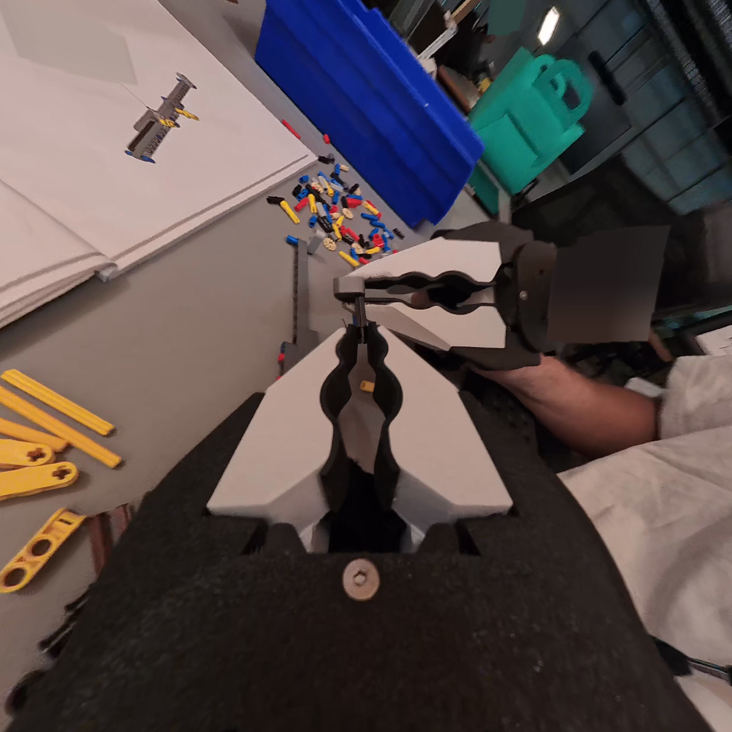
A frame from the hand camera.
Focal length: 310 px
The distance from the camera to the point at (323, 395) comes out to 9.5cm.
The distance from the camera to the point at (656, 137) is 477.3cm.
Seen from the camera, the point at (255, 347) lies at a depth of 18.6cm.
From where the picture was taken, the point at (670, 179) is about 483.7cm away.
